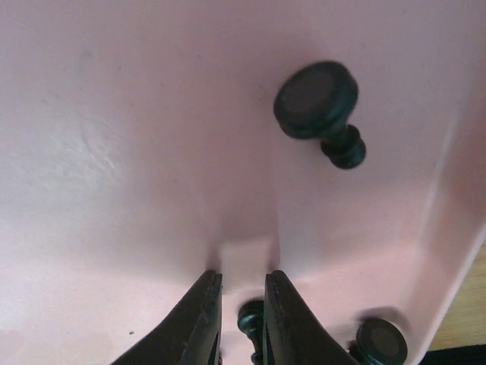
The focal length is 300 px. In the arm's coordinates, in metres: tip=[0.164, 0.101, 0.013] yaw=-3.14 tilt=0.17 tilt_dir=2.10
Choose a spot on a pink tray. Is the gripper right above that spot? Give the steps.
Pink tray: pixel (149, 163)
Spot straight below the gripper: (246, 281)
Offset right in the image ~ -0.023 m
Offset up in the image ~ 0.046 m
Image right, in the arm's axes = (cos(yaw), sin(yaw)) = (cos(-3.14), sin(-3.14)) = (-1.000, -0.002)
Image up, in the arm's axes = (-sin(yaw), cos(yaw)) = (0.002, -1.000)
Move = offset right * image right + offset up * image up = -0.023 * (-1.000, -0.002) + 0.046 * (0.002, -1.000) = (0.023, -0.046) m
Target = tip + move = (0.164, 0.101) + (0.023, -0.046) = (0.187, 0.055) m
Length of the move = sqrt(0.023**2 + (-0.046)**2) = 0.051 m
Lined up (within 0.02 m)? 0.051 >= 0.02, so no
